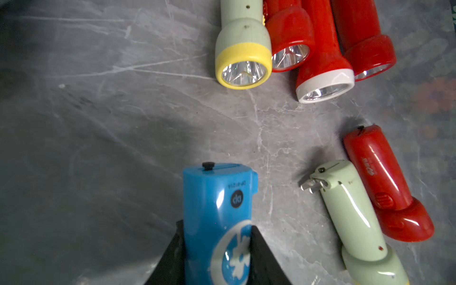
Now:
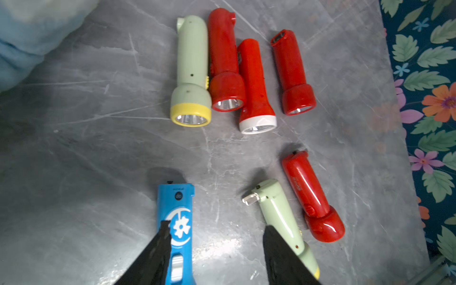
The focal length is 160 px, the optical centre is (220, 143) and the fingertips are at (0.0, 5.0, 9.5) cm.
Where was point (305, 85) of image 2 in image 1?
[381, 36]
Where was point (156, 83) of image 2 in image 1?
[191, 29]
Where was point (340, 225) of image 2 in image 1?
[427, 222]
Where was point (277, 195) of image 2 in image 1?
[353, 180]
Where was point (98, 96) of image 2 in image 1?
[117, 40]
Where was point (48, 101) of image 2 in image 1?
[50, 43]
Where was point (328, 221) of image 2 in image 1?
[410, 215]
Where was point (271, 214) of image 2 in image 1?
[342, 205]
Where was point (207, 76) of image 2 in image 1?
[263, 16]
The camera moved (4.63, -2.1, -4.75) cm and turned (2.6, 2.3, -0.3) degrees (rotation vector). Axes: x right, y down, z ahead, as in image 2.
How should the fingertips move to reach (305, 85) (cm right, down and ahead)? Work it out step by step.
In image 1: (381, 36)
Lens distortion: small
Without the rotation = (381, 36) rotated by (-2.6, -2.3, 0.3) degrees = (365, 51)
Parallax in x = 365 − 305 = 60 px
Pixels from centre = 365 − 220 = 145 px
Depth = (focal length × move right − pixels from centre × move ahead) / parallax = (160 × 4.63 − 145 × (-4.75)) / 60 = (740.8 − (-688.75)) / 60 = 1429.55 / 60 = 23.8 cm
Right of the camera ≈ 12.7 cm
Down from the camera ≈ -8.1 cm
From the fingertips = (right, down, depth) − fingertips = (12.7, -8.1, 23.8) − (0.0, 5.0, 9.5) = (12.7, -13.1, 14.3) cm
Between the fingers? no
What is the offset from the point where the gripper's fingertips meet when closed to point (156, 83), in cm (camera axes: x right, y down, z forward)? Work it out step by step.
In image 1: (191, 29)
Lens distortion: small
Without the rotation = (191, 29) rotated by (-2.6, -2.3, 0.3) degrees = (186, 39)
Parallax in y = 39 − 83 = -44 px
Pixels from centre = 39 − 143 = -104 px
Depth = (focal length × move down − pixels from centre × move ahead) / parallax = (160 × (-2.1) − (-104) × (-4.75)) / (-44) = (-336 − 494) / (-44) = -830 / (-44) = 18.9 cm
Right of the camera ≈ -7.6 cm
Down from the camera ≈ -6.6 cm
From the fingertips = (right, down, depth) − fingertips = (-7.6, -6.6, 18.9) − (0.0, 5.0, 9.5) = (-7.6, -11.6, 9.4) cm
Between the fingers? no
